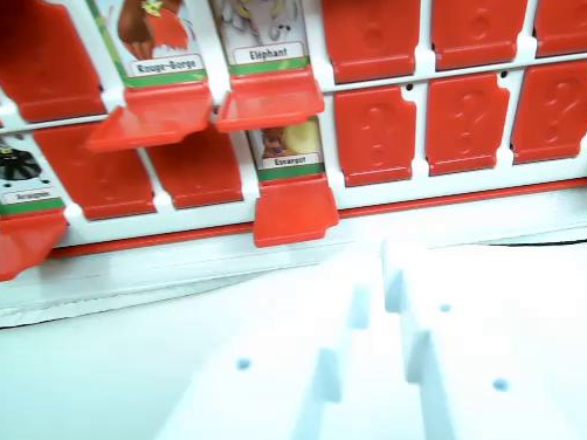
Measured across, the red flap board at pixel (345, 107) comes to 1.1 in.
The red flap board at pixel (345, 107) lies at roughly 5.3 in from the camera.
